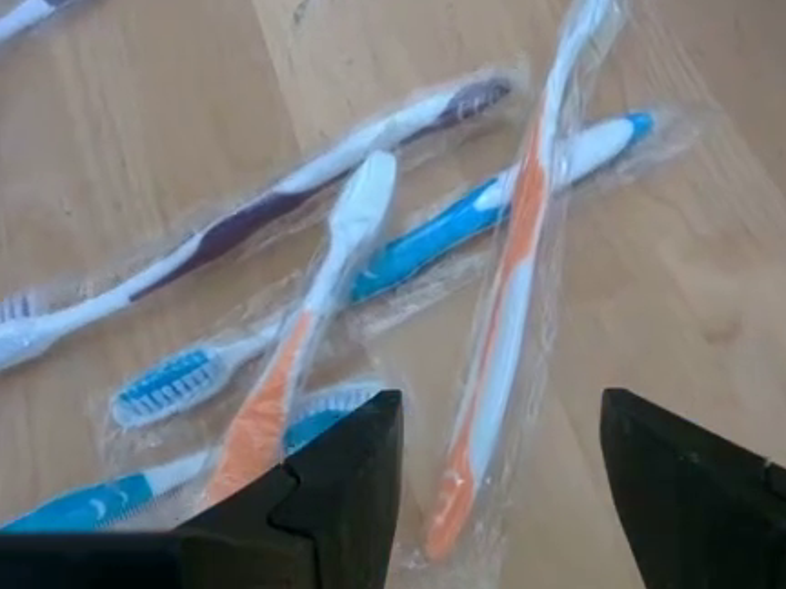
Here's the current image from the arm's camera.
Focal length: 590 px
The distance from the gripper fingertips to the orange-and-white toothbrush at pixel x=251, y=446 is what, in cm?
approx. 6.5 centimetres

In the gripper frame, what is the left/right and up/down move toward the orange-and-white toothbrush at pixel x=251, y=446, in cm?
left: 5.6 centimetres, then down: 2.3 centimetres

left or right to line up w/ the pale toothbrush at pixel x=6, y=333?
left

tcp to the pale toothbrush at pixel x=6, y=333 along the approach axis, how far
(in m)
approx. 0.052 metres

